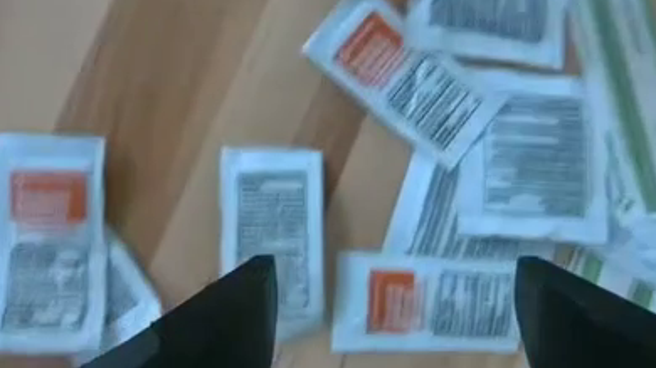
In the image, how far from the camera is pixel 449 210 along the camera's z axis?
17.8 centimetres

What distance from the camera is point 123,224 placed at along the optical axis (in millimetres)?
173

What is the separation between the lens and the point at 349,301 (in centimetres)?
17.7

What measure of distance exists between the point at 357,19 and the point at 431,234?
0.075 m

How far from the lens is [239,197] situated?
17.4cm

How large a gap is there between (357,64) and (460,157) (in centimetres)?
4.5

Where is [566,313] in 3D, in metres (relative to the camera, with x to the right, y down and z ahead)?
(0.037, 0.020, 0.082)

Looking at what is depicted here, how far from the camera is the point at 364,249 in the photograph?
17.8 centimetres

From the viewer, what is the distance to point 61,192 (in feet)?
0.547

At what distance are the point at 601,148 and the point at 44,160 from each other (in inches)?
7.05

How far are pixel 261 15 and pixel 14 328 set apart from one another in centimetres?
12.0

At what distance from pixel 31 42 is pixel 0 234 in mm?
59

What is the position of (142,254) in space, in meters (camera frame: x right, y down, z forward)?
(-0.058, 0.022, 0.173)

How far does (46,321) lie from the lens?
0.163m

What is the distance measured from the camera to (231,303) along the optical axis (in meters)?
0.081

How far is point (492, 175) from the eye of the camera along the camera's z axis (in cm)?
17.8

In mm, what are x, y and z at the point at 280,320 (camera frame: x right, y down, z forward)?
(-15, 44, 174)

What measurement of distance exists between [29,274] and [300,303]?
0.081 m
